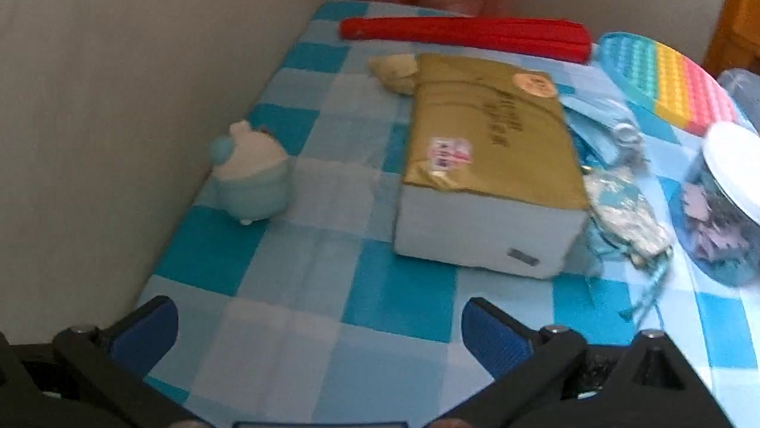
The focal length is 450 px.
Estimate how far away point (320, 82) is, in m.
0.367
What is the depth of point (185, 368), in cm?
19.6
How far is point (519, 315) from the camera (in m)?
0.211
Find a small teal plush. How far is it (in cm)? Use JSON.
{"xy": [250, 162], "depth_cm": 23.5}
